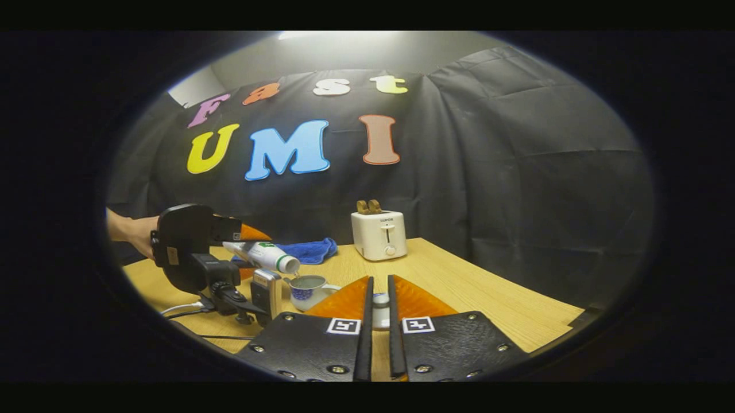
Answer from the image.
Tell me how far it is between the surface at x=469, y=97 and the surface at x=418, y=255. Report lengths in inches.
29.2 in
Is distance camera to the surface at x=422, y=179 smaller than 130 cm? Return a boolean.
True
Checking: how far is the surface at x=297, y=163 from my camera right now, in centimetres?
64.9 cm
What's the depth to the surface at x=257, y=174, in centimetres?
62.9 cm
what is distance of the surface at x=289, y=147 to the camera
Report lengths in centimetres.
64.6 cm
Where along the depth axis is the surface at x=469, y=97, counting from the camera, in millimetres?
529 mm
